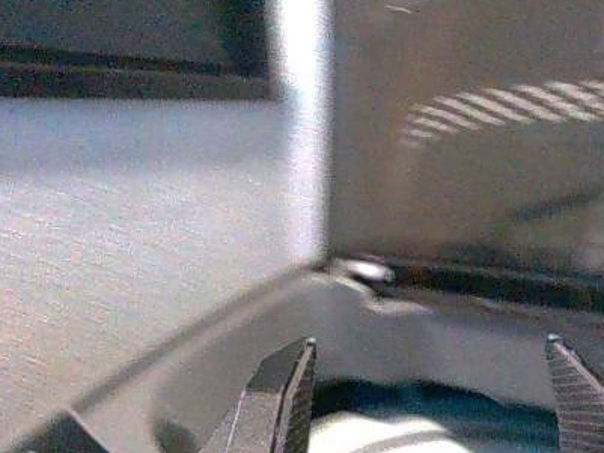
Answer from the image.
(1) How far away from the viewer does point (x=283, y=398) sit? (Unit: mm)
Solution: Roughly 87 mm.
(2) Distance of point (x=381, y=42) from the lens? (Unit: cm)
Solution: Roughly 52.5 cm from the viewpoint.
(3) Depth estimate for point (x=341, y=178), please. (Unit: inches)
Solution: Close to 22.8 in.
